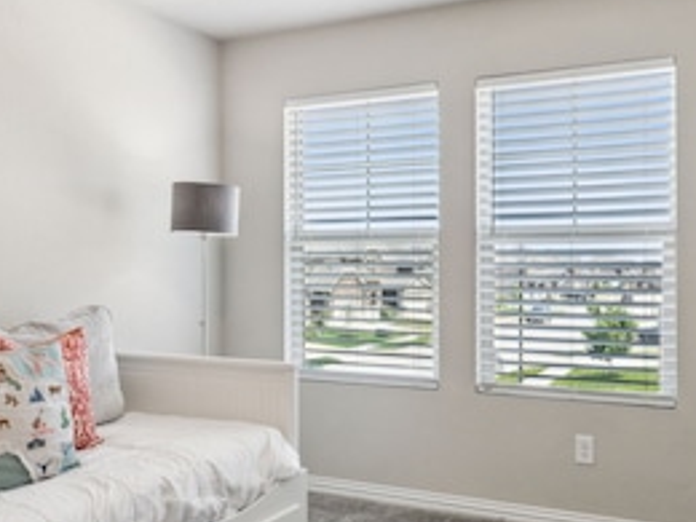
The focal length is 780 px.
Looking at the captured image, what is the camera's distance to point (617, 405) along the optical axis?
3353 mm

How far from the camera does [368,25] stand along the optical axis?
395 cm

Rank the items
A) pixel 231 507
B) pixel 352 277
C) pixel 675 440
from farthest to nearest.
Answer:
pixel 352 277
pixel 675 440
pixel 231 507

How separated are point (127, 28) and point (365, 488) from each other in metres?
2.50

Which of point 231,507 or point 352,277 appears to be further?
point 352,277

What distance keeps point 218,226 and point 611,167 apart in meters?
1.75

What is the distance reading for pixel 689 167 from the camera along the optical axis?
10.6 feet

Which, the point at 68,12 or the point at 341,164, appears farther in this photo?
the point at 341,164

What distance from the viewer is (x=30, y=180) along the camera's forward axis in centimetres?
323

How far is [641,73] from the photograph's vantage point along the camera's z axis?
10.9ft

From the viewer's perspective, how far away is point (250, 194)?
4.23 meters

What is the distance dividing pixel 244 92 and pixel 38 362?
2.27m

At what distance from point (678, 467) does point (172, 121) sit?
2.87 meters

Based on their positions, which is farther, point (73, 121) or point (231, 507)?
point (73, 121)

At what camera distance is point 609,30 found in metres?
3.39

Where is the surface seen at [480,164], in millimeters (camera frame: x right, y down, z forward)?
(627, -450, 3669)

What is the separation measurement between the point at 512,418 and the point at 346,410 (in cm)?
86

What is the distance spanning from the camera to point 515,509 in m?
3.53

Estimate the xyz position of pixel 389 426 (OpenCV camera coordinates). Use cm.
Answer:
(21, 82, 384)

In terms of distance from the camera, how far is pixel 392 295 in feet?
12.7

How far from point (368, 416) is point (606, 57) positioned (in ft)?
6.62

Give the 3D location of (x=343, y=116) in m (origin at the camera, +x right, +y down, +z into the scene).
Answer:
(-0.01, -0.74, 4.04)

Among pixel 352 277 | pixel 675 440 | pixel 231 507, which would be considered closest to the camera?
pixel 231 507
